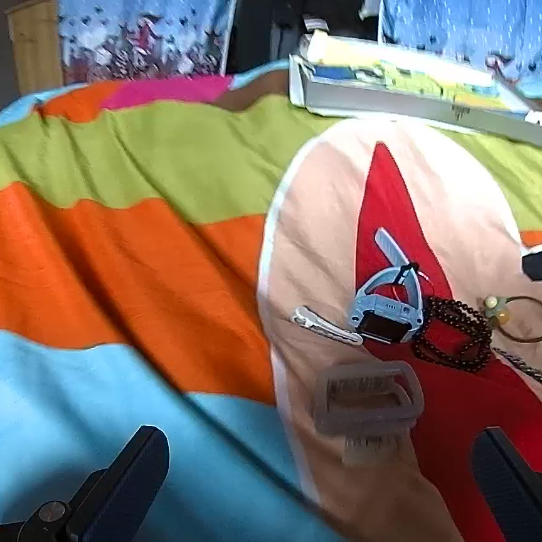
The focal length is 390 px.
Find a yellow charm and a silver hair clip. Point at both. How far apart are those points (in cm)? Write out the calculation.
Yellow charm: at (524, 317), depth: about 33.1 cm
Silver hair clip: at (325, 327), depth: about 29.7 cm
Gap in the image plane: about 19.2 cm
Depth gap = 33.1 - 29.7 = 3.4 cm
Straight-line distance = sqrt(gap in the image plane^2 + depth gap^2) = sqrt(19.2^2 + 3.4^2) = 19.5 cm
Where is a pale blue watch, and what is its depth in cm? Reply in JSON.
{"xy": [386, 311], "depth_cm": 28.1}
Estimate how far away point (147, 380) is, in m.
0.208
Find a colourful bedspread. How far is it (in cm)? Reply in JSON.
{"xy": [63, 251], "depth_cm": 26.1}
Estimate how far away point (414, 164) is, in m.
0.382
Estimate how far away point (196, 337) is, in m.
0.242
